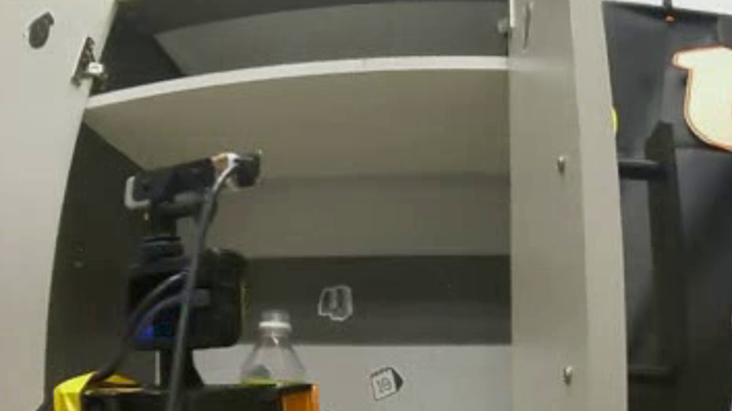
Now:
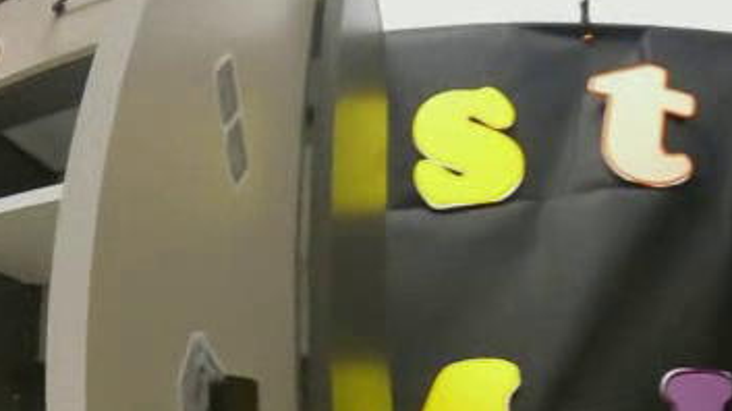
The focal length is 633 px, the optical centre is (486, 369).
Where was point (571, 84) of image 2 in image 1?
[657, 58]
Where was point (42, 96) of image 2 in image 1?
[216, 1]
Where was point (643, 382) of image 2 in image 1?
[717, 316]
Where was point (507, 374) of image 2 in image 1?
hidden
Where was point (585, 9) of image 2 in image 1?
out of view
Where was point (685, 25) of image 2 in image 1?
out of view
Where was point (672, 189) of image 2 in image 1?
out of view
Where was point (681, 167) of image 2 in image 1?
out of view
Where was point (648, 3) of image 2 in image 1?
out of view
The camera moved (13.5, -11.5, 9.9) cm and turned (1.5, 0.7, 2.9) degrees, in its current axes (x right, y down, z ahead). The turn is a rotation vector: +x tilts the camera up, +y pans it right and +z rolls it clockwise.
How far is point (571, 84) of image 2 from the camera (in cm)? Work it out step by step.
Same point in image 1: (657, 58)
Lens distortion: too large to triangulate
Estimated depth ≈ 92.4 cm
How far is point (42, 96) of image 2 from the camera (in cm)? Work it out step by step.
Same point in image 1: (216, 1)
Lens distortion: too large to triangulate
Estimated depth ≈ 43.6 cm
